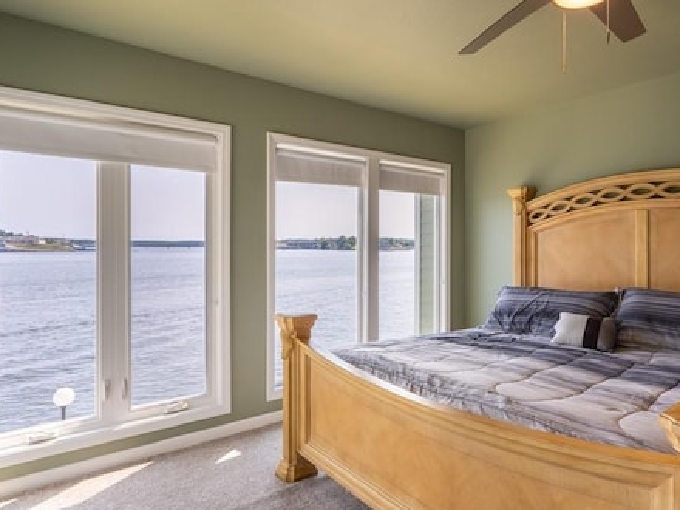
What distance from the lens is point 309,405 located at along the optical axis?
8.26 feet

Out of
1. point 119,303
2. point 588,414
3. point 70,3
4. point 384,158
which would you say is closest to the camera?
point 588,414

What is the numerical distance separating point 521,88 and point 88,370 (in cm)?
347

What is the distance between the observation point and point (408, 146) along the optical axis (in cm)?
412

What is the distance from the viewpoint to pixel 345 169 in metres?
3.78

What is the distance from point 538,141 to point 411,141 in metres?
1.12

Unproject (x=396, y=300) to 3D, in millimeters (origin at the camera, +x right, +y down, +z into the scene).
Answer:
(542, 419, 4197)

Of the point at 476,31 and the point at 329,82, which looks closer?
the point at 476,31

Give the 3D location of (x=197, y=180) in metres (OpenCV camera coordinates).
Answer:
(-0.95, -0.51, 3.18)

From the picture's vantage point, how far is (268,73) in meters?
3.22

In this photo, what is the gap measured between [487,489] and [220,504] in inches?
58.5

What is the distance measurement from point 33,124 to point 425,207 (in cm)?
308

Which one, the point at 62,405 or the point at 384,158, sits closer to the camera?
the point at 62,405

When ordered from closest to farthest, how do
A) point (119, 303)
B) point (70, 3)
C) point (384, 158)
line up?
point (70, 3) < point (119, 303) < point (384, 158)

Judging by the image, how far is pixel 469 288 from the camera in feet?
14.6

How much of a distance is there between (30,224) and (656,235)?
3.88 m

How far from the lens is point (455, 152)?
14.6ft

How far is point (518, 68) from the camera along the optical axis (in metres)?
2.93

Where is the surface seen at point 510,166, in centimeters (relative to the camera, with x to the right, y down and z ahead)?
(159, -83, 404)

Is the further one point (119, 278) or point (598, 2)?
point (119, 278)

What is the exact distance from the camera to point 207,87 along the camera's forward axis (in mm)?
3140

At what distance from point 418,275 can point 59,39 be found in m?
3.18

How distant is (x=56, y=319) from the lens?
2.78 metres
